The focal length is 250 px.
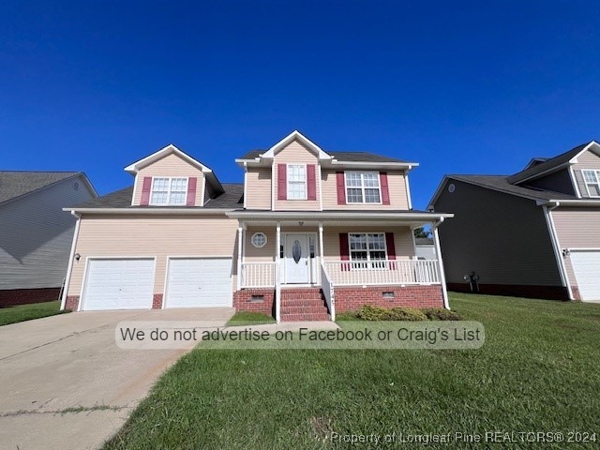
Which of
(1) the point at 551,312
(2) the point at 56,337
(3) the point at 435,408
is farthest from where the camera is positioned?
(1) the point at 551,312

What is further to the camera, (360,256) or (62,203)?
(62,203)

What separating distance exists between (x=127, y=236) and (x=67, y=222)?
29.5 ft

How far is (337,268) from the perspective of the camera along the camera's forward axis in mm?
9500

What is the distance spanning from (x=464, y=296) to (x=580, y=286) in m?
4.40

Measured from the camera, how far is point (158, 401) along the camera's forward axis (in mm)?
2832

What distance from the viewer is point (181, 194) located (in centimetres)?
1173

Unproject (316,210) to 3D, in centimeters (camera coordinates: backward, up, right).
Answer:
(-1028, 61, 68)

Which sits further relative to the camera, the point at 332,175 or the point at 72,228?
the point at 72,228

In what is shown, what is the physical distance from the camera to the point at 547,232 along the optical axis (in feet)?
37.9

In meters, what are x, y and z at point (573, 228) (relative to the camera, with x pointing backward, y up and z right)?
(-11.55, -0.15, 12.81)

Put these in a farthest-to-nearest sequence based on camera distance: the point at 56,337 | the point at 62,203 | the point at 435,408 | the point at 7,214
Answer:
the point at 62,203 → the point at 7,214 → the point at 56,337 → the point at 435,408

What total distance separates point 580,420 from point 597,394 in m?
0.92

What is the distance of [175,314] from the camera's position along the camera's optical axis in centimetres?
878

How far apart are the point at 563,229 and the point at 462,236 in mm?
5201

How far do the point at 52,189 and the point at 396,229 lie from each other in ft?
66.0

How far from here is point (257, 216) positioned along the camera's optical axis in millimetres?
8984

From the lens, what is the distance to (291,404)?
2775mm

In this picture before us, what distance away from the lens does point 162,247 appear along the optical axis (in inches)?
421

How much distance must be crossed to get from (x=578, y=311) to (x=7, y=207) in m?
25.1

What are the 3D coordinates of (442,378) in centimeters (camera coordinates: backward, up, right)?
(-338, -210, 194)

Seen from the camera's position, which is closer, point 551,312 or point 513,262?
point 551,312

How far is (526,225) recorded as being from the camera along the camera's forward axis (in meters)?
12.5
